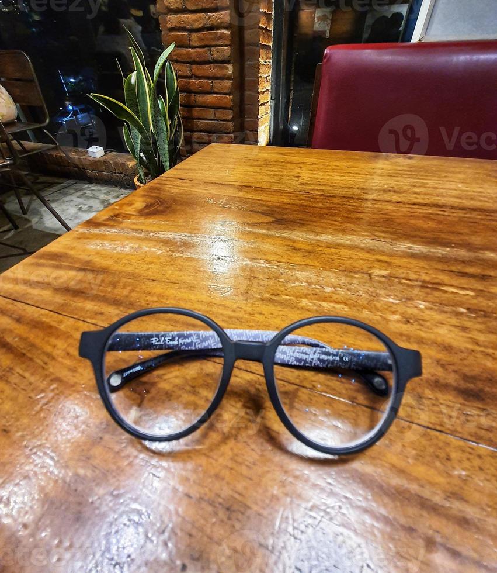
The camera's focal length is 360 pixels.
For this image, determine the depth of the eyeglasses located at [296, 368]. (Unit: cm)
15.6

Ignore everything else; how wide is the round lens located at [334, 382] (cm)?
5.0

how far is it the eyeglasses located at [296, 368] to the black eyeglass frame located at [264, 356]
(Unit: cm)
2.0

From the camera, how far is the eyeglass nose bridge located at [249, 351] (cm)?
14.5

